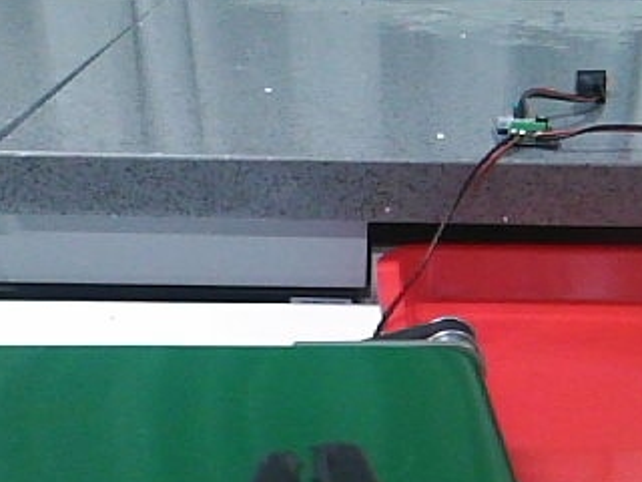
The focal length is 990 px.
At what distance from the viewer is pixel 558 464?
17.70 inches

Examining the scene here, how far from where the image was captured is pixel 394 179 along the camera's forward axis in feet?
1.85

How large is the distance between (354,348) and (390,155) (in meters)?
0.19

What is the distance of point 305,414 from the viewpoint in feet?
1.18

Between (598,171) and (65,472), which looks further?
(598,171)

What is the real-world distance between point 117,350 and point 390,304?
17.7 centimetres

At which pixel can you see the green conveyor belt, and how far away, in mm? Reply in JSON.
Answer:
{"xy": [55, 470], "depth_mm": 328}

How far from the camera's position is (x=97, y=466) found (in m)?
0.33

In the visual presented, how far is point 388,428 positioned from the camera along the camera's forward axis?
13.89 inches

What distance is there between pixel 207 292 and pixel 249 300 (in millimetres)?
27

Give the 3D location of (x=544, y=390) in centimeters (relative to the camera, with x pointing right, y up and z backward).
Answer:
(11.5, -7.7, -51.0)

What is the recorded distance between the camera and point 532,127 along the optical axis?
1.924 ft

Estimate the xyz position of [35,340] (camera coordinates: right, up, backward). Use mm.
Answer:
(-164, -57, -563)

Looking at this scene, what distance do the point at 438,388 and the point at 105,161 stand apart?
0.27 meters

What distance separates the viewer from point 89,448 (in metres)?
0.34

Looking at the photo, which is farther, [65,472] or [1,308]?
[1,308]

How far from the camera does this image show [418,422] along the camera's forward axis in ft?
1.17

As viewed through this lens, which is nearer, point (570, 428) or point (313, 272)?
point (570, 428)
